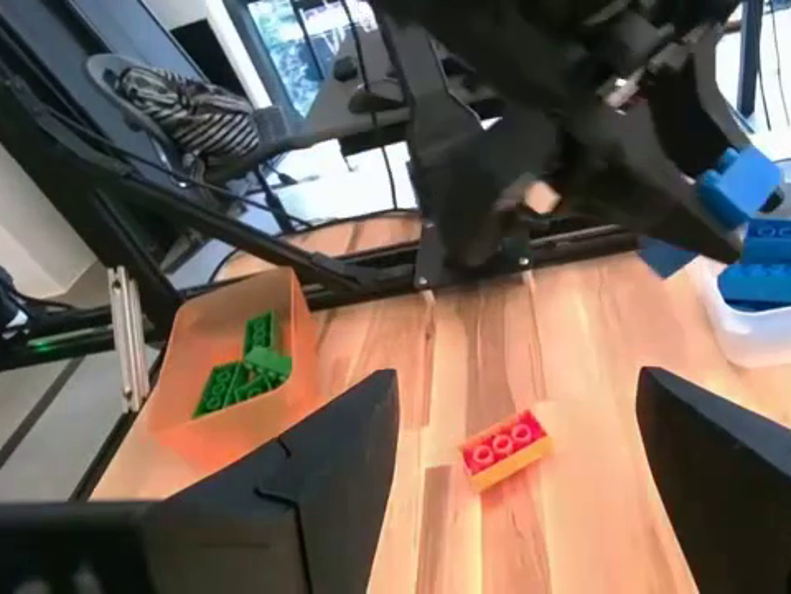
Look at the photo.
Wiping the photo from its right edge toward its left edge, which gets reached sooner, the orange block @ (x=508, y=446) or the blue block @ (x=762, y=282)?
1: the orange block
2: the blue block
2

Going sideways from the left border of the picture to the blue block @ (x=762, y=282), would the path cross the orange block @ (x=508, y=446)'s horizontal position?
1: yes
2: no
1

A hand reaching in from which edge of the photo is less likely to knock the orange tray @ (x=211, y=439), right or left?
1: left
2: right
2

